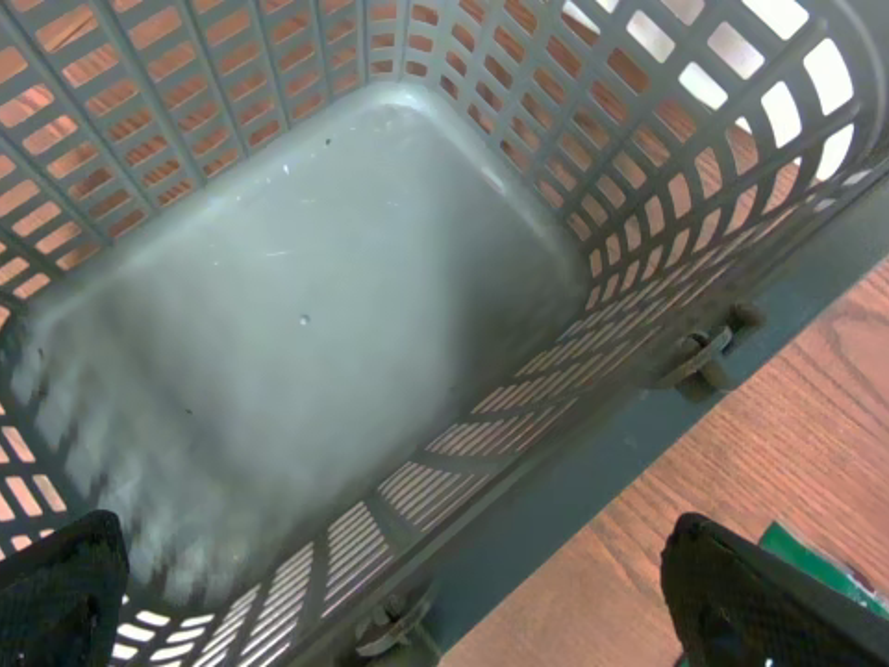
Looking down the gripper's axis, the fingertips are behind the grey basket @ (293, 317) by 29.4cm.
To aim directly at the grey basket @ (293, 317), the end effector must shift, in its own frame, down.
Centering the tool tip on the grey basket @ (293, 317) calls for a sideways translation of 6.3cm left.
